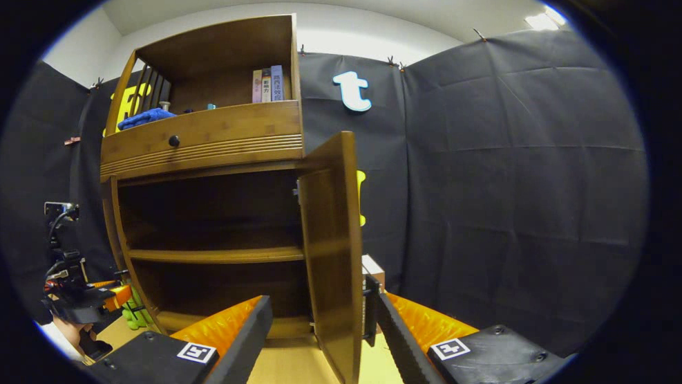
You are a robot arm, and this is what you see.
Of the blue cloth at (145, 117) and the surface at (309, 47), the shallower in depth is the blue cloth at (145, 117).
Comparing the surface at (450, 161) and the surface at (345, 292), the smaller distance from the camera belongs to the surface at (345, 292).
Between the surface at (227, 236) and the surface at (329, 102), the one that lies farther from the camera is the surface at (329, 102).
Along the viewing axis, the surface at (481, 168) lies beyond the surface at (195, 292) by 7.2 inches.
